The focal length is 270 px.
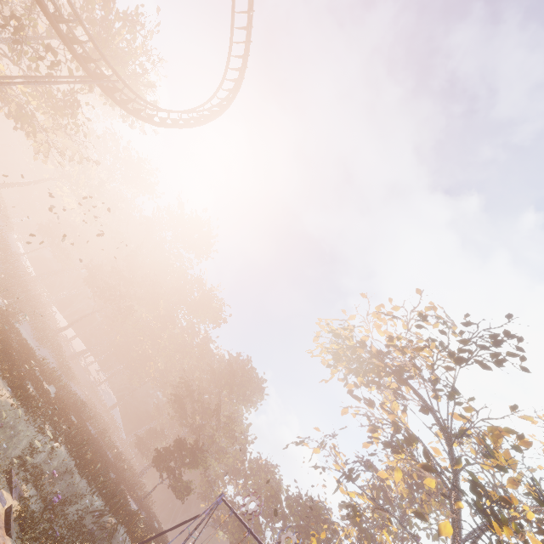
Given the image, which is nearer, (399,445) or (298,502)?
(399,445)

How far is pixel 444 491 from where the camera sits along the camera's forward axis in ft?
122

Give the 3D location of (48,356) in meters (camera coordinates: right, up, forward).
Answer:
(-33.07, -12.49, 40.16)

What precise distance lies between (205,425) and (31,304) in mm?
34352

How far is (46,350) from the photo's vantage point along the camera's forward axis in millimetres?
40875

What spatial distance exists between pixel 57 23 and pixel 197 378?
5839 centimetres

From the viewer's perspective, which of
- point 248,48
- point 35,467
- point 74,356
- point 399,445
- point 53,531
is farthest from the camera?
point 74,356

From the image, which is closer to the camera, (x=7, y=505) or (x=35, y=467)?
(x=7, y=505)

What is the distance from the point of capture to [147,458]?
52.7 m

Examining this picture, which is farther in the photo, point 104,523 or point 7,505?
point 104,523

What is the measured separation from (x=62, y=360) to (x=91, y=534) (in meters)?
38.9

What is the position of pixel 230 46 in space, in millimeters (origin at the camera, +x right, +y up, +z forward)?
(-3223, 17644, 21266)

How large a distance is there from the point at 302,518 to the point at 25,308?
51037 mm

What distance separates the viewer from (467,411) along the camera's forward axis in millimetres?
16734

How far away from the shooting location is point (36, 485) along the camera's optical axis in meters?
13.0

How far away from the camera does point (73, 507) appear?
15188mm

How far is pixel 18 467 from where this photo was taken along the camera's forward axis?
41.2 ft

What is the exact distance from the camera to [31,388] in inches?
772

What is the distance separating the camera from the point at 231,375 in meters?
55.6

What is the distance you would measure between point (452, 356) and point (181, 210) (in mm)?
63014

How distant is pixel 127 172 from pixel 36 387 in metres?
46.6

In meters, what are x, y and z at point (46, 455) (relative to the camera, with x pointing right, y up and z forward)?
(-13.07, -10.61, 15.76)

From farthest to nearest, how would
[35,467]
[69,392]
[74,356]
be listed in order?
[74,356] → [69,392] → [35,467]
